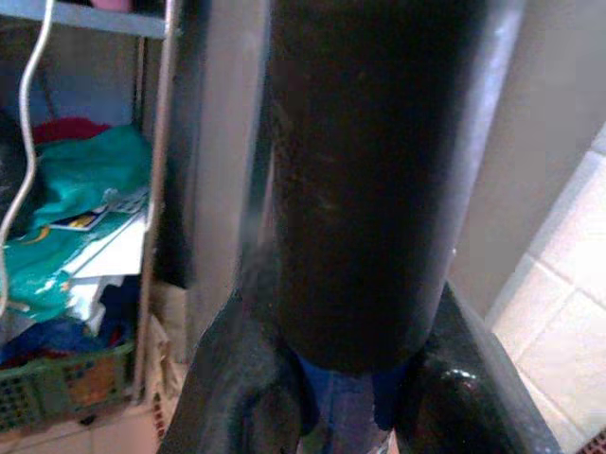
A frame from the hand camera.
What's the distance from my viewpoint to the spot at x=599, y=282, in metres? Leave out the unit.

0.725

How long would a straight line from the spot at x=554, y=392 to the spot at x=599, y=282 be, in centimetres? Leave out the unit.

26.4

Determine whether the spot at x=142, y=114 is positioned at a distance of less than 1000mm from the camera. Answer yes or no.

Yes

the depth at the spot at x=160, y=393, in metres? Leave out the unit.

0.848

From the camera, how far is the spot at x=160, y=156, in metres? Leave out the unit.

0.562

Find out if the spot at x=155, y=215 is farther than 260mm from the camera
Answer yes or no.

Yes

